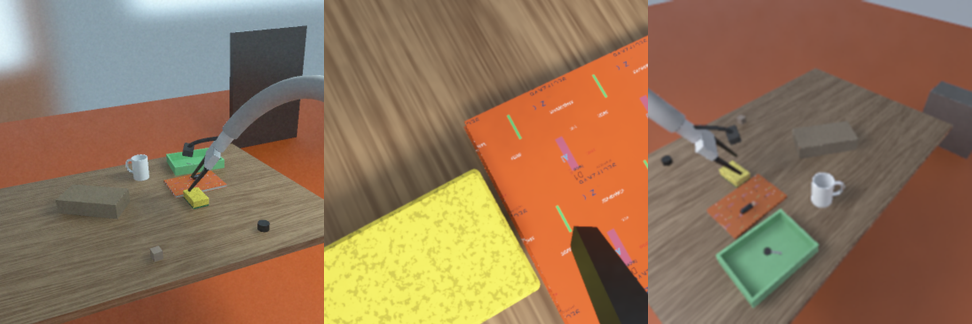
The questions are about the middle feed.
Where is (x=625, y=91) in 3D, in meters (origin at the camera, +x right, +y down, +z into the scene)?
(0.078, -0.040, 0.190)

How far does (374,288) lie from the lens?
139 millimetres

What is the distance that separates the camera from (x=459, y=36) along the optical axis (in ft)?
0.652

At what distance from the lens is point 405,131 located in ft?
0.607

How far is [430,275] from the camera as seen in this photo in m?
0.142

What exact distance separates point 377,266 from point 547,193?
91 mm

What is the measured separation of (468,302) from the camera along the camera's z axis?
0.141 m

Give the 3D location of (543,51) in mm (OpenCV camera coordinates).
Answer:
(35, -66, 202)

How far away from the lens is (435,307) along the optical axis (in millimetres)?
140

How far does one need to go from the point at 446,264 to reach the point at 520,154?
0.226 ft

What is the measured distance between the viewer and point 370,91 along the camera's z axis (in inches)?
7.37

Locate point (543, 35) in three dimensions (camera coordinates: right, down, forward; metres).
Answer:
(0.035, -0.077, 0.204)

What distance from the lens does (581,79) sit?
0.189 m

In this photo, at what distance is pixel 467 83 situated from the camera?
19.4cm
